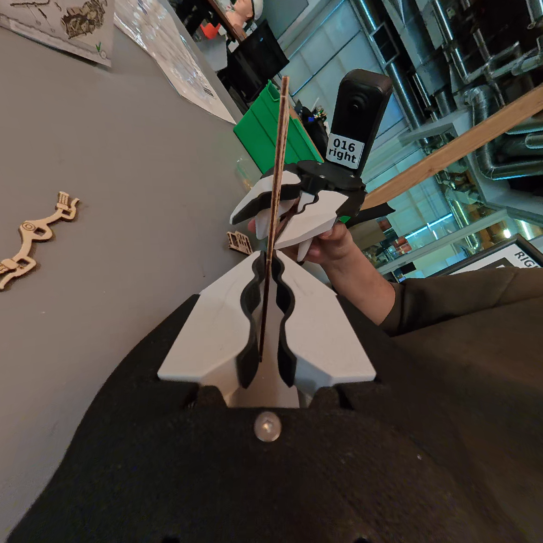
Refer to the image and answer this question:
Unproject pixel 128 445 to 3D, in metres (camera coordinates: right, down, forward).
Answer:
(-0.030, 0.036, 0.047)

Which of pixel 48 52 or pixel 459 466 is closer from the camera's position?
pixel 459 466

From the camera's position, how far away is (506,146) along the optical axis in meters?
2.794

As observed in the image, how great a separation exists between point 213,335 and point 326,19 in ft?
23.794

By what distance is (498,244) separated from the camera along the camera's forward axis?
2.366 ft

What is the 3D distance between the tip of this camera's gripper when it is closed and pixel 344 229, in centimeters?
14.9

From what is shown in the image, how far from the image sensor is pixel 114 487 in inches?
1.64

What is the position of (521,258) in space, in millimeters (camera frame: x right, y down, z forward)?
(755, -38, 687)

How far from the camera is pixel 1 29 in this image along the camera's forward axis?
0.471ft

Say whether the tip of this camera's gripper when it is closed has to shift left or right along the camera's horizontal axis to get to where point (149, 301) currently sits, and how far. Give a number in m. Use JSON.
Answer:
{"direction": "left", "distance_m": 0.073}

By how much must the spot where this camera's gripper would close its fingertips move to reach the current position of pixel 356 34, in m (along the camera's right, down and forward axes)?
(1.826, -5.087, 4.742)

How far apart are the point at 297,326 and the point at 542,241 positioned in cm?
357.2

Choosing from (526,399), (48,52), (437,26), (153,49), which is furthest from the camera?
(437,26)

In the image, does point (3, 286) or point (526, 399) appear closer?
point (3, 286)

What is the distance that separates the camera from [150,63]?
0.289m

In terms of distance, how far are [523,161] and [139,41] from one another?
4.173m

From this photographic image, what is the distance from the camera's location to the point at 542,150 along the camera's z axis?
7.958 feet

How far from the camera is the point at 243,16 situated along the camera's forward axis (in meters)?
2.360

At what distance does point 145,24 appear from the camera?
338mm

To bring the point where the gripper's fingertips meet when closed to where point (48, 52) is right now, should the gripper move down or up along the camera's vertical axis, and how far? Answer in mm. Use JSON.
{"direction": "up", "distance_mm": 145}

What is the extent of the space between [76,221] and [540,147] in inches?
141.09

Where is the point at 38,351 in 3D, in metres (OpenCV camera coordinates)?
(-0.091, 0.031, 0.089)

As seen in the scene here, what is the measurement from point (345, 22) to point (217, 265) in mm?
7176

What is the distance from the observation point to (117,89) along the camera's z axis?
0.686 feet

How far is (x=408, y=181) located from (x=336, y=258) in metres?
2.721

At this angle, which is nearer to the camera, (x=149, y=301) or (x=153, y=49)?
(x=149, y=301)

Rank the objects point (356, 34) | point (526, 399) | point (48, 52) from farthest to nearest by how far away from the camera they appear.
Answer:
point (356, 34) → point (526, 399) → point (48, 52)
